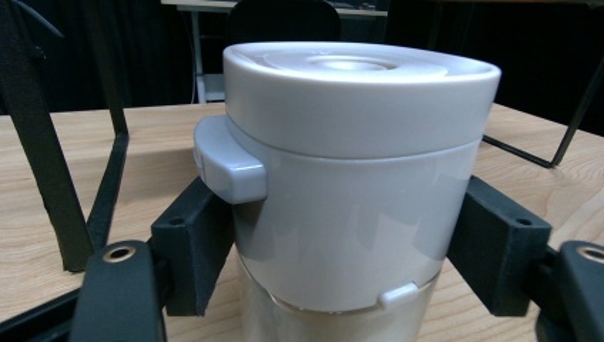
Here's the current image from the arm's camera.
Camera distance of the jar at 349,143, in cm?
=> 5.8 centimetres
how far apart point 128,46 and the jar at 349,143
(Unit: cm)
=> 205.5 centimetres
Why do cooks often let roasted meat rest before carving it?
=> Resting helps the meat hold on to more of its juices when it is cut.
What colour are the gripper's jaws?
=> The gripper's jaws are black.
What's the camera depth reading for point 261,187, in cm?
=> 6.6 centimetres
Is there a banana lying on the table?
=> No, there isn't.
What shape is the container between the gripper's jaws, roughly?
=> Roughly cylindrical
